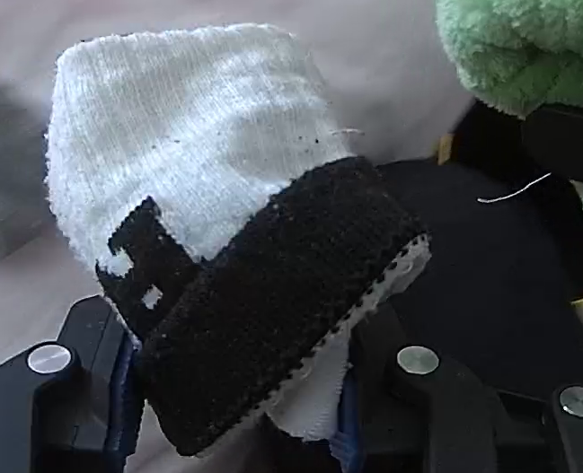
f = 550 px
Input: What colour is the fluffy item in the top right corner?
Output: Light green
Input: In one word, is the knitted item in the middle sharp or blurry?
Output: Sharp
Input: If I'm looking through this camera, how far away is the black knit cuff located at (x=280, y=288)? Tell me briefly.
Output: About 74 mm from the camera.
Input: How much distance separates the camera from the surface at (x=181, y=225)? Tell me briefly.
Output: 79 mm, roughly.
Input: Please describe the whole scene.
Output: A black and white knitted item, which looks like a sock, is between the dark jaws of a gripper. Behind it are a pale, soft-looking surface and a black area with a thin white thread on it. Part of a fluffy green item shows in the top right corner.
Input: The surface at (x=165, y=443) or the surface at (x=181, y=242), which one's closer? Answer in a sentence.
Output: I'd say the surface at (x=181, y=242).
